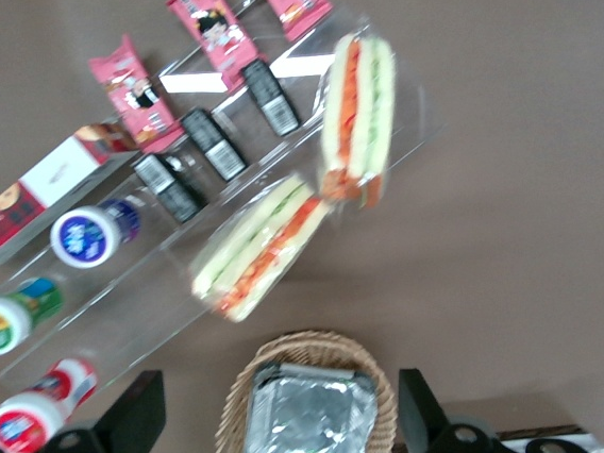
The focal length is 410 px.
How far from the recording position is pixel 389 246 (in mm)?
557

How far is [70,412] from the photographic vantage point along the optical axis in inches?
14.95

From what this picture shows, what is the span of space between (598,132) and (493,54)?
175 millimetres

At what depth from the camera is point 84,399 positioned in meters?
0.412

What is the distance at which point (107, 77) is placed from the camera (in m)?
0.453

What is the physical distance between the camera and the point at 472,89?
0.517 meters

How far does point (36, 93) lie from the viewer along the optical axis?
20.34 inches

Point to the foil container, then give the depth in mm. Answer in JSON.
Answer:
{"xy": [308, 423], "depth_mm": 528}

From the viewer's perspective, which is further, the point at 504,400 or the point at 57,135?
the point at 504,400

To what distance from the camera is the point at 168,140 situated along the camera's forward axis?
1.555 ft

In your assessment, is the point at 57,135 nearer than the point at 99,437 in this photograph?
No

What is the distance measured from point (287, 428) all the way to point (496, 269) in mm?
355

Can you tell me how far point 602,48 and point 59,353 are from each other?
0.836 meters

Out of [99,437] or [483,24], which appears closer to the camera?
[99,437]

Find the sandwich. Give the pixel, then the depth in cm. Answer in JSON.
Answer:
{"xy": [359, 116], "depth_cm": 30.9}

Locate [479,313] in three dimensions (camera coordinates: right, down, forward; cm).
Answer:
(25.3, 12.4, 57.6)

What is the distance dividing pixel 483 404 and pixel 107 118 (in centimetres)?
66.4

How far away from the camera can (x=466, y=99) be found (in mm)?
519

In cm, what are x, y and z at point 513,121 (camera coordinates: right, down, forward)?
(27.4, -13.6, 52.4)
